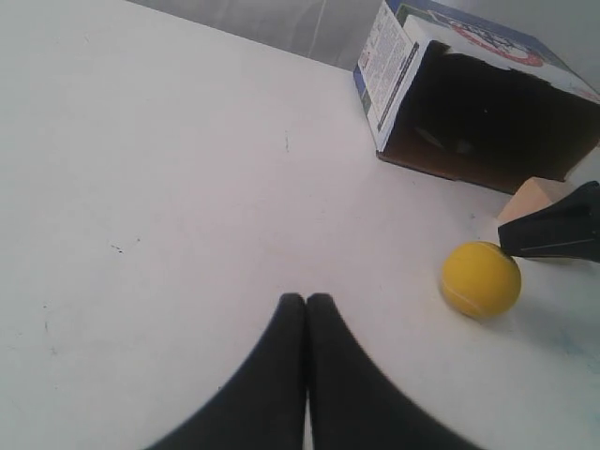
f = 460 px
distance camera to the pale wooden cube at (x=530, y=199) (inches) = 18.2
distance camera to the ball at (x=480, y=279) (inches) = 13.4
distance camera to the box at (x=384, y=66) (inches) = 22.3
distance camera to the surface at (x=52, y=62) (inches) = 18.4
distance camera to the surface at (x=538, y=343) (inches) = 14.9
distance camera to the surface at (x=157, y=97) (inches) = 19.1
